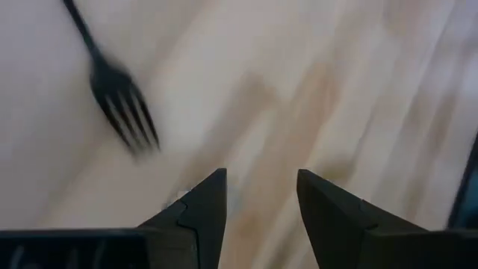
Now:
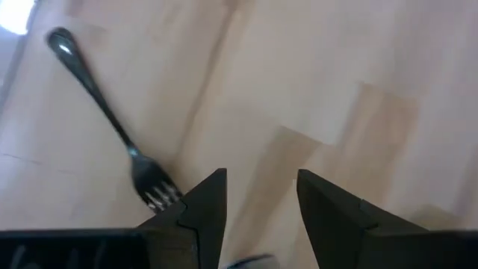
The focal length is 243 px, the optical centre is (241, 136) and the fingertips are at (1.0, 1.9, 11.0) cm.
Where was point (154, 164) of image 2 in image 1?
[124, 76]
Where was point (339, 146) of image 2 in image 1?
[292, 100]
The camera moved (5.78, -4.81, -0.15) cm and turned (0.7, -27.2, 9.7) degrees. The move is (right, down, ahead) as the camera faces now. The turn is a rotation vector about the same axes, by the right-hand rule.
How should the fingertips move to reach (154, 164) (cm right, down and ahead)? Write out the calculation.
Same point in image 1: (124, 76)
Lens distortion: small
Without the rotation = (124, 76) rotated by (-0.7, 27.2, -9.7) degrees = (240, 94)
Parallax in x = 240 - 154 = 86 px
Pixels from centre = 240 - 241 = -1 px
Depth = (focal length × move right - pixels from centre × move ahead) / parallax = (243 × 5.78 - (-1) × (-0.15)) / 86 = (1404.54 - 0.15) / 86 = 1404.39 / 86 = 16.3 cm
Right of the camera = (x - centre x) × depth / focal length = (154 - 241) × 16.3 / 243 = -5.8 cm
Down from the camera = (y - centre y) × depth / focal length = (164 - 136) × 16.3 / 243 = 1.9 cm
Offset = (right, down, depth) - fingertips = (-5.8, 1.9, 16.3) - (1.0, 1.9, 11.0) = (-6.8, 0.0, 5.3) cm
Between the fingers? no
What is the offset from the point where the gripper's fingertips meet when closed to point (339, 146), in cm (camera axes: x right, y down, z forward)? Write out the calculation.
Same point in image 1: (292, 100)
Lens distortion: small
Without the rotation = (292, 100) rotated by (-0.7, 27.2, -9.7) degrees = (428, 73)
Parallax in x = 428 - 339 = 89 px
Pixels from centre = 428 - 241 = 187 px
Depth = (focal length × move right - pixels from centre × move ahead) / parallax = (243 × 5.78 - 187 × (-0.15)) / 89 = (1404.54 - (-28.05)) / 89 = 1432.59 / 89 = 16.1 cm
Right of the camera = (x - centre x) × depth / focal length = (339 - 241) × 16.1 / 243 = 6.5 cm
Down from the camera = (y - centre y) × depth / focal length = (146 - 136) × 16.1 / 243 = 0.7 cm
Offset = (right, down, depth) - fingertips = (6.5, 0.7, 16.1) - (1.0, 1.9, 11.0) = (5.5, -1.2, 5.1) cm
Between the fingers? no
